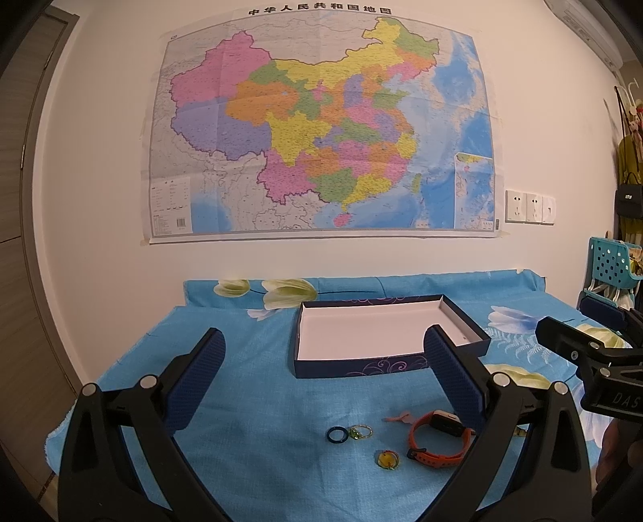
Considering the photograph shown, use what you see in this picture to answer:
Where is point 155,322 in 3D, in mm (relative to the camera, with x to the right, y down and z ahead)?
(-499, 188, 593)

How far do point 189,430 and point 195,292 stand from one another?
40.5 centimetres

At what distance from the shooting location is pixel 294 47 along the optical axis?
0.428 meters

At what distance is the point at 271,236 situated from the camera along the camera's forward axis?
54.3cm

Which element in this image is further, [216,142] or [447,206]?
[447,206]

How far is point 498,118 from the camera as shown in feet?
1.536

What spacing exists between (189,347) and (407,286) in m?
0.467

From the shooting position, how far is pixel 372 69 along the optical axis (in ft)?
1.468

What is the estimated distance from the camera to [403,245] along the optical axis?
1.805ft

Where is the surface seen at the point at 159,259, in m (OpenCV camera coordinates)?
(-0.434, 0.001, 0.552)

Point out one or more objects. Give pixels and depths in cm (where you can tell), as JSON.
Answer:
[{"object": "empty dark blue box", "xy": [362, 368], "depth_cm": 29.9}, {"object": "dark blue ring", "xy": [336, 434]}, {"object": "orange watch", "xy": [436, 440], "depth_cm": 18.4}, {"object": "green-stone ring", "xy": [358, 432]}, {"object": "map", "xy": [321, 124], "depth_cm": 48.1}, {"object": "yellow ring", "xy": [388, 459]}]

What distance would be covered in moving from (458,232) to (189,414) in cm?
62.3

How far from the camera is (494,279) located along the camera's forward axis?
0.549 m

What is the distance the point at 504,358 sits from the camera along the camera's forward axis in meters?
0.288

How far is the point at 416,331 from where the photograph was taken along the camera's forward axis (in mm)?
403

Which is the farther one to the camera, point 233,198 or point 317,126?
point 233,198
